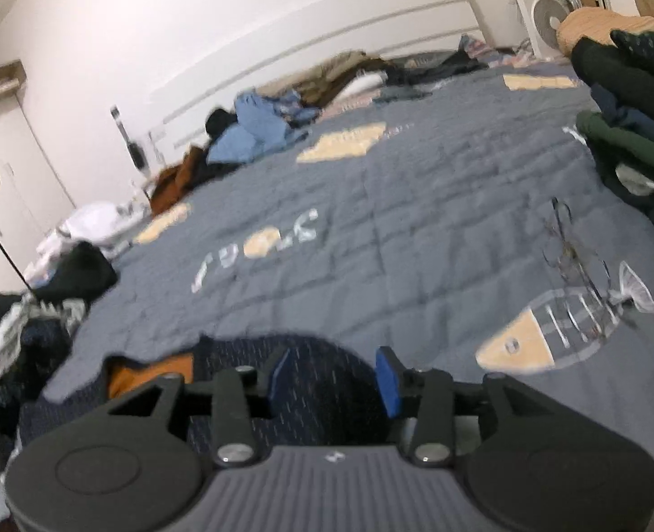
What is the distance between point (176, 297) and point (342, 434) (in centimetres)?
35.4

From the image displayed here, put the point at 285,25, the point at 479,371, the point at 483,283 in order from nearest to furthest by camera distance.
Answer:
1. the point at 479,371
2. the point at 483,283
3. the point at 285,25

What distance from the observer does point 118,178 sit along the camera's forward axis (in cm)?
189.5

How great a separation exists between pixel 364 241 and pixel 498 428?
0.298 meters

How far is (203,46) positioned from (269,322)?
1742 millimetres

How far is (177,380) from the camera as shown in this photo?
0.084 m

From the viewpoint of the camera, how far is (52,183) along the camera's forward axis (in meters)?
1.834

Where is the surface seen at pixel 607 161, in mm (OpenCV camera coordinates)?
(268, -104, 227)

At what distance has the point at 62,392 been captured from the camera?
1.165 feet

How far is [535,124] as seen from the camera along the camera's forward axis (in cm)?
41.2

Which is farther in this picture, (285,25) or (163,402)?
(285,25)

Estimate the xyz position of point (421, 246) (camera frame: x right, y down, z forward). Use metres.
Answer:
(0.087, -0.018, 0.301)

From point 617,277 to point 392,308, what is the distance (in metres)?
0.179

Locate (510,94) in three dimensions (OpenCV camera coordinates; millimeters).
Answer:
(401, -382, 590)

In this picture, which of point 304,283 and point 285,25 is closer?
point 304,283

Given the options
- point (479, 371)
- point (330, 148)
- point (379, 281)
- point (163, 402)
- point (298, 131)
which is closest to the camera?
point (163, 402)

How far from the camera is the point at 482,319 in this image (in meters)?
0.210

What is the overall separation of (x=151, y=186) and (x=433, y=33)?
5.772ft

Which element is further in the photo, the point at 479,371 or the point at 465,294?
the point at 465,294

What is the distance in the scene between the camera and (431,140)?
0.510 metres

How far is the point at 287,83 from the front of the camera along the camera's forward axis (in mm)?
1207

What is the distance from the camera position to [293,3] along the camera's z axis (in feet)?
4.158

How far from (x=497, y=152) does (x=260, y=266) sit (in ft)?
1.113
